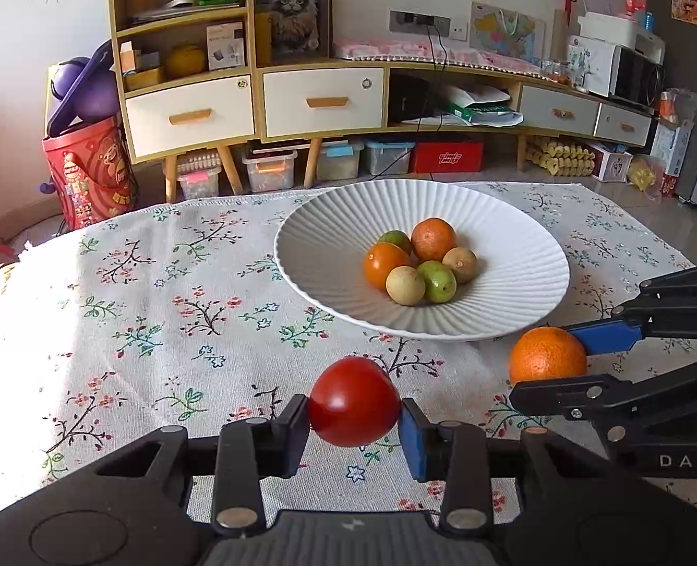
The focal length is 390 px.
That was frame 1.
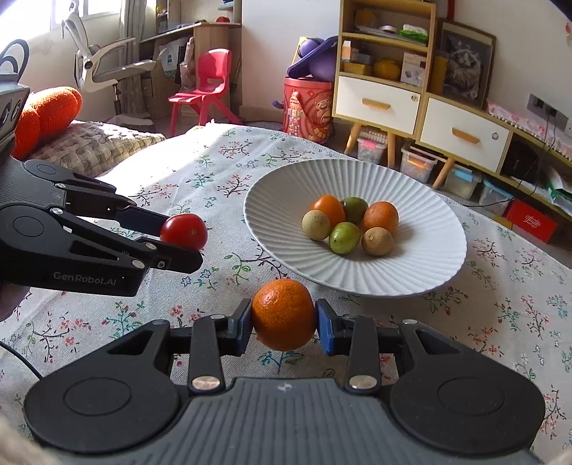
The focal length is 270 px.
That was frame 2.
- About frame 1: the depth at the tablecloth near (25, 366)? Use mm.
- 204 millimetres
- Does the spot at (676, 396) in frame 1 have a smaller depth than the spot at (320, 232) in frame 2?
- yes
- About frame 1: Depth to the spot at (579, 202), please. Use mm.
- 467 millimetres
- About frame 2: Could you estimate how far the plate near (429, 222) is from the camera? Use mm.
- 243 millimetres
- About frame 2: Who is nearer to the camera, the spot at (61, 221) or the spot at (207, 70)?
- the spot at (61, 221)
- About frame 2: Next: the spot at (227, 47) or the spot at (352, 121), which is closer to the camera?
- the spot at (352, 121)
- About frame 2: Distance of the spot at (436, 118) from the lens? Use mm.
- 835 millimetres
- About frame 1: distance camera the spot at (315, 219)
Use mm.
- 306 millimetres
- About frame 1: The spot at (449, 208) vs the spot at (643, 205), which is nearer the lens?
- the spot at (449, 208)
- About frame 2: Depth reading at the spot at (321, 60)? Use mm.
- 986 millimetres
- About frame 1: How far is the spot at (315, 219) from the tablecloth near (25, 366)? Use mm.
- 254 millimetres
